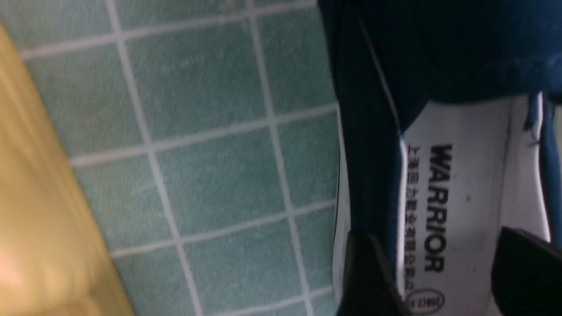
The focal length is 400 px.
depth of the spot at (x=330, y=107)	6.4 in
the spot at (x=77, y=42) or the spot at (x=532, y=278) nearer camera	The spot at (x=532, y=278)
real distance the spot at (x=145, y=24) to the spot at (x=115, y=278)	3.9 in
the spot at (x=299, y=138) distance from viewpoint	6.4 in
the spot at (x=115, y=278) camera distance	6.3 in
estimated 3D distance, the spot at (x=330, y=107) to the spot at (x=77, y=42)	3.8 in
3D dist the spot at (x=232, y=102) to the spot at (x=532, y=278)	4.4 in
